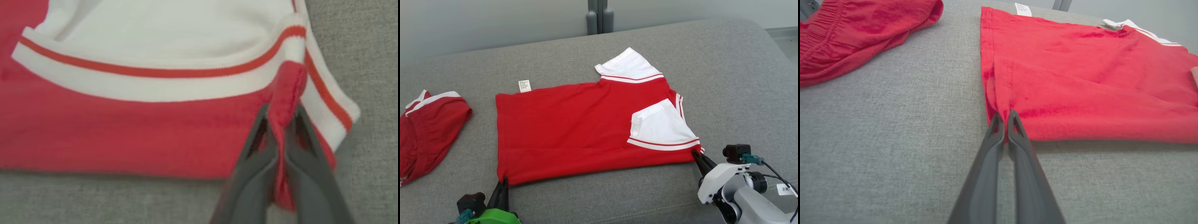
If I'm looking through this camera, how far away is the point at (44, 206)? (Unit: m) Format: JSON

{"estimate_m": 0.160}

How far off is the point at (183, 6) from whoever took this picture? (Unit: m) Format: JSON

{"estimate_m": 0.154}

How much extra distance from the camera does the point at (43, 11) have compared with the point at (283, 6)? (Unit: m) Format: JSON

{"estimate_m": 0.077}

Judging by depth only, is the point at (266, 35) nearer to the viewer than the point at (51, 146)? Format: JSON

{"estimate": true}

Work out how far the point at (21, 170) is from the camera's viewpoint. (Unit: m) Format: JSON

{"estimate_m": 0.172}

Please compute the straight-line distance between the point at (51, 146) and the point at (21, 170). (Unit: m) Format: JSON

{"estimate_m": 0.023}

